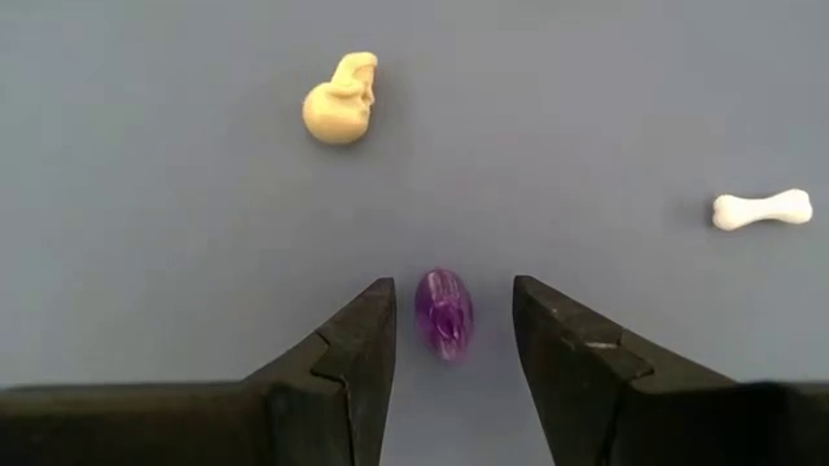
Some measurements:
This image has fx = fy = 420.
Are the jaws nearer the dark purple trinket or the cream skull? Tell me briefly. The dark purple trinket.
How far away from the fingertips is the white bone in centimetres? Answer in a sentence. I estimate 8.7 centimetres.
